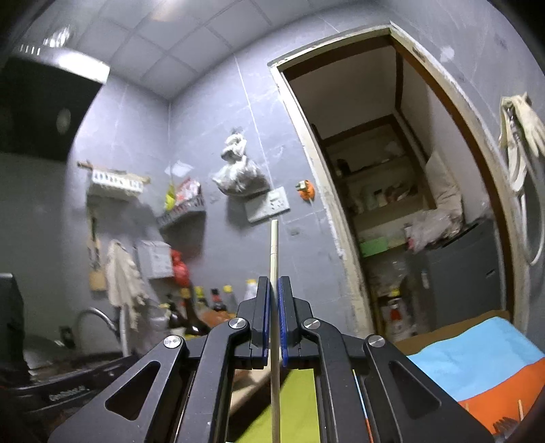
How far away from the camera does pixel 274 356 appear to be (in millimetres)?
105

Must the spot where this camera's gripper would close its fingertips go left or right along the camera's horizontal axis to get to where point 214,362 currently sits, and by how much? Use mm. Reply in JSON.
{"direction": "left", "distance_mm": 19}

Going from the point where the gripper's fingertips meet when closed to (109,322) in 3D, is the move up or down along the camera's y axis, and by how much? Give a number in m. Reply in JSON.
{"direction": "down", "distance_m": 0.221}

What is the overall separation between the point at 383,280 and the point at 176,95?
7.426 feet

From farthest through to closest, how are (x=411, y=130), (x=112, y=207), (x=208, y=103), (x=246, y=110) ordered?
1. (x=411, y=130)
2. (x=208, y=103)
3. (x=246, y=110)
4. (x=112, y=207)

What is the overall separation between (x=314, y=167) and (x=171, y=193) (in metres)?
0.676

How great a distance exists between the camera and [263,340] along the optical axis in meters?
0.072

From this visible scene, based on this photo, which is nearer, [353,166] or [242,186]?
[242,186]

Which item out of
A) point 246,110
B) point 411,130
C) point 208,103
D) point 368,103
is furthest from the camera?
point 368,103

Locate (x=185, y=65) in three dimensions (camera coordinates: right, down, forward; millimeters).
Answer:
(-547, -1041, 959)

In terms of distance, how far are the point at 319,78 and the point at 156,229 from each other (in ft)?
5.213

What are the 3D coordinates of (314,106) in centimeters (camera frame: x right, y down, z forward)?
(40.8, -113.2, 169.0)

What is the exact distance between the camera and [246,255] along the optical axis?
811 millimetres

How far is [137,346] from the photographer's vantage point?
0.605 m

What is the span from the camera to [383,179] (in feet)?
5.758

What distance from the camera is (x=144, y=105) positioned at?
0.994 metres

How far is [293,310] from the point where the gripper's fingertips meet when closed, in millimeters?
43

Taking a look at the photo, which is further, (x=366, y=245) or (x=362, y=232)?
(x=362, y=232)

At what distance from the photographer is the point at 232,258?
83.8cm

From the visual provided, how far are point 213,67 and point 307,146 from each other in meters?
0.957

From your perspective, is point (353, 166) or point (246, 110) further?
point (353, 166)

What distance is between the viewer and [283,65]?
0.836m

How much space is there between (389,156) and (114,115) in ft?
7.237

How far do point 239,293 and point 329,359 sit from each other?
799 mm

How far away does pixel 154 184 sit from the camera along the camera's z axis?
38.03 inches

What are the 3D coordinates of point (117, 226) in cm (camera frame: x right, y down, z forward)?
(-65.2, -0.4, 71.7)

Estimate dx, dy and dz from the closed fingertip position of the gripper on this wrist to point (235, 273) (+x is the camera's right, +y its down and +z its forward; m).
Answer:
(-0.142, 0.149, 0.699)
